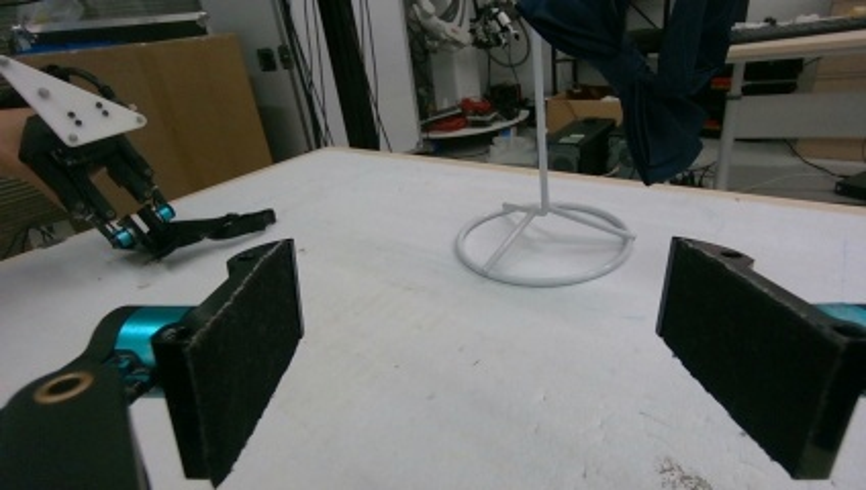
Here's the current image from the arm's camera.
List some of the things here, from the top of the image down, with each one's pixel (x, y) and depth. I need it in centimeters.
brown cardboard box: [562, 109], 257.4 cm
white workbench: [836, 115], 141.4 cm
dark blue cloth: [662, 123], 21.9 cm
brown cardboard box: [205, 129], 187.1 cm
white workbench: [413, 368], 24.7 cm

